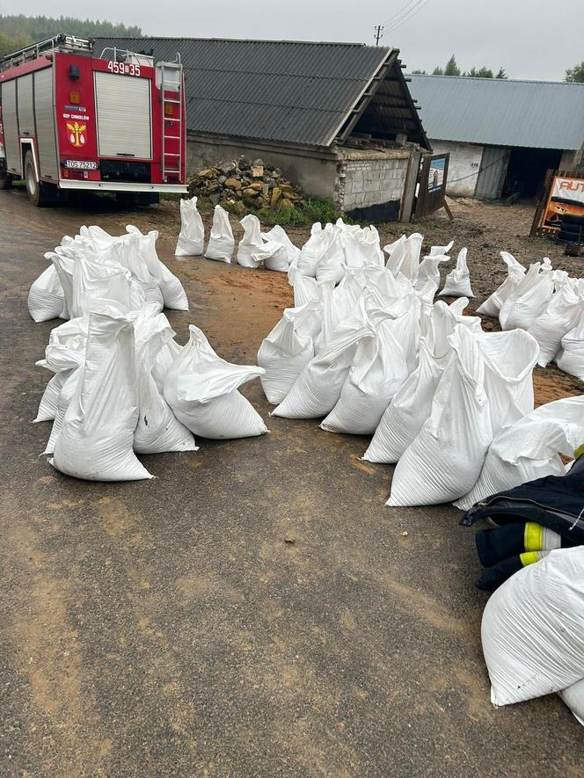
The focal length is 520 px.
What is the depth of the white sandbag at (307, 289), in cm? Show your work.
Endpoints: (293, 271), (301, 306)
Real size: about 31.0 cm
Size in pixels = sqrt((301 - 293)^2 + (306 - 271)^2) = 36 px
Depth = focal length * real size / size in pixels = 520 * 31.0 / 36 = 447.8 cm
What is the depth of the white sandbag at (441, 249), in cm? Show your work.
Endpoints: (429, 253), (452, 247)
Real size: about 31.3 cm
Size in pixels = sqrt((452 - 429)^2 + (253 - 247)^2) = 24 px
Depth = focal length * real size / size in pixels = 520 * 31.3 / 24 = 678.2 cm
